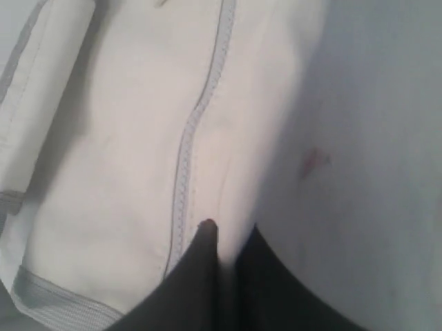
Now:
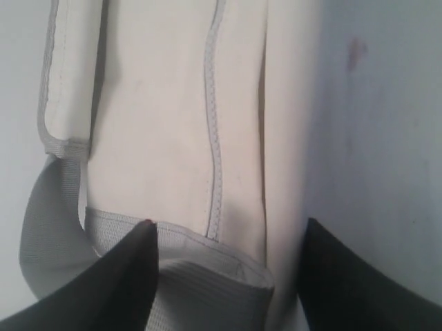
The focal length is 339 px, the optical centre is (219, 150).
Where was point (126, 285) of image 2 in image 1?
on the gripper
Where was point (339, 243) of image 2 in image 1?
on the gripper
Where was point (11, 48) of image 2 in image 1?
out of view
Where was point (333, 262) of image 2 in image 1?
on the gripper
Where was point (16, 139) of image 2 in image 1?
out of view
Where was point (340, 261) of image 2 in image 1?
on the gripper
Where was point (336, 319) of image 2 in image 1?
on the gripper
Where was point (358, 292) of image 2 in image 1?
on the gripper
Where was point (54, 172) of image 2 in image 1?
out of view
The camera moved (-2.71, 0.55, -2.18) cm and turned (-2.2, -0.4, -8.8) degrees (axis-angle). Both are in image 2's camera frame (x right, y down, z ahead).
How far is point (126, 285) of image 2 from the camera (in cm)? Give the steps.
Match in image 1: it moves with the camera, so can't triangulate
Depth by eye ≈ 8.3 cm
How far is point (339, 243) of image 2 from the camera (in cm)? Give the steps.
Match in image 1: it moves with the camera, so can't triangulate
Depth by eye ≈ 9.7 cm
